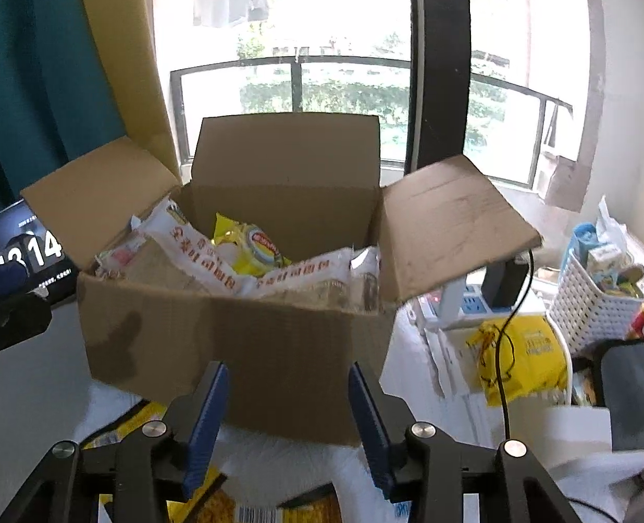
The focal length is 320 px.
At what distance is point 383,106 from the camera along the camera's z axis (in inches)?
64.46

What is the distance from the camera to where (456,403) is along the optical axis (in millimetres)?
280

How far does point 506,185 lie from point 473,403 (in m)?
1.873

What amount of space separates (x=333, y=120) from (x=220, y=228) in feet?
0.711

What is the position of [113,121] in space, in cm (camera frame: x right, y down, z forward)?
(-27.5, -19.9, 33.9)

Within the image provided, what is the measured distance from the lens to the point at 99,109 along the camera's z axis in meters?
0.317

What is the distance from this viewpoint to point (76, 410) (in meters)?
0.238

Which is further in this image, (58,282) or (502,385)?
(58,282)

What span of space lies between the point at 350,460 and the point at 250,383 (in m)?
0.113

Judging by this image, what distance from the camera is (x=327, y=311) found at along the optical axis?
20.7 cm

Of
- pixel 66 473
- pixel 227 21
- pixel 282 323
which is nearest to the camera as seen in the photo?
pixel 66 473

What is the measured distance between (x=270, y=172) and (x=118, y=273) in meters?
0.242

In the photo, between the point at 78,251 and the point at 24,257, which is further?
the point at 24,257

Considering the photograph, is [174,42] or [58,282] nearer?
[58,282]

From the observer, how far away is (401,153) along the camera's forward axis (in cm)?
177.7

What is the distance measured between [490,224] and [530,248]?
0.142ft

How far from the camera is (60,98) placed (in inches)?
11.57

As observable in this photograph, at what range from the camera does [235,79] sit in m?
1.617

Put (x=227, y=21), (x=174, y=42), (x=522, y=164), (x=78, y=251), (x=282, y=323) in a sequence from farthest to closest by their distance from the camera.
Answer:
(x=522, y=164) > (x=174, y=42) > (x=227, y=21) > (x=78, y=251) > (x=282, y=323)

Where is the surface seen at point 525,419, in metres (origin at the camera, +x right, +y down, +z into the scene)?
(0.215, 0.154, 0.253)

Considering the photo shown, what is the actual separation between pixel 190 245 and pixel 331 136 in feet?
0.809

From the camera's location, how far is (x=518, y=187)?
1724 mm

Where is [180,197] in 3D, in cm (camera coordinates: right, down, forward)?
(-19.5, -9.3, 41.2)
